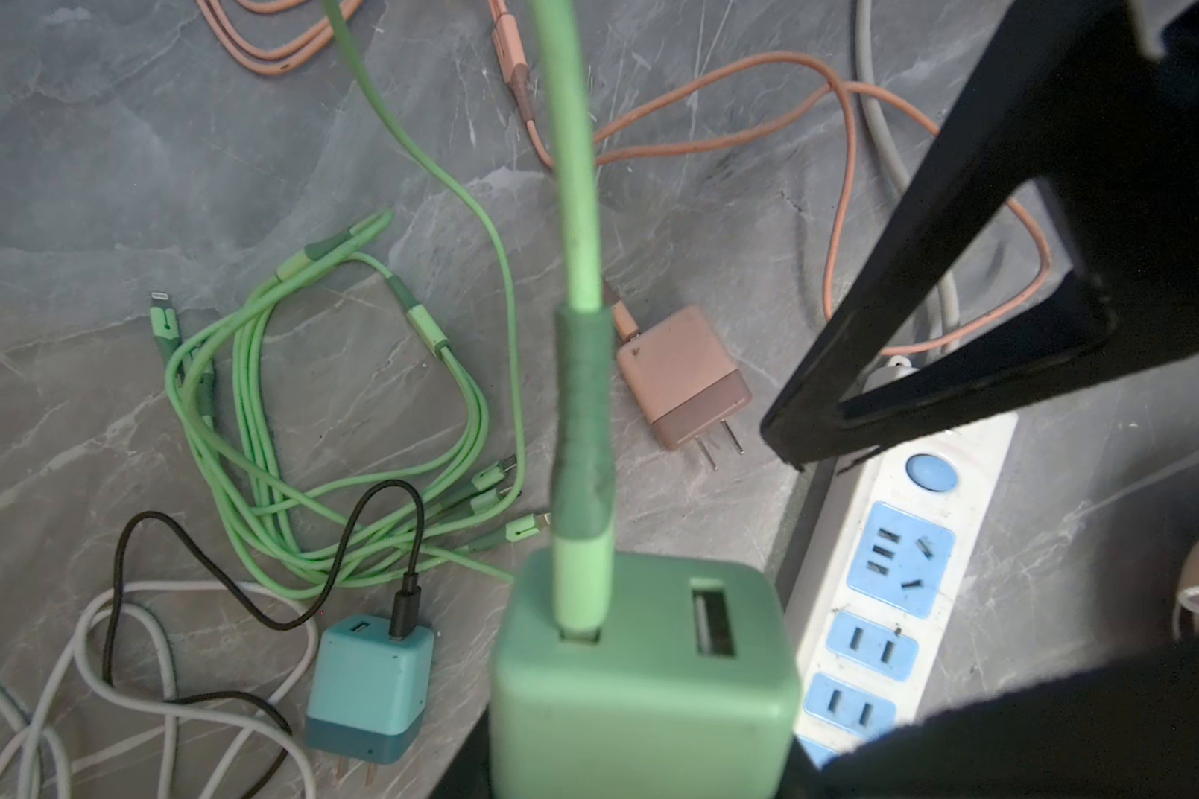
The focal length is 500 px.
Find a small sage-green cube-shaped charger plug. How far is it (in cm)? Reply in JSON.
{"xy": [639, 724], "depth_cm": 6.1}
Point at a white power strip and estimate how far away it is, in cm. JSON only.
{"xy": [893, 541], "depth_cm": 19.5}
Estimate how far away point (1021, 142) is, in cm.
7.0
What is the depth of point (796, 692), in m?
0.063
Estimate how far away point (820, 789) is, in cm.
7.0
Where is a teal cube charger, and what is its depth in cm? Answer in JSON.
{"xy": [371, 675], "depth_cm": 20.0}
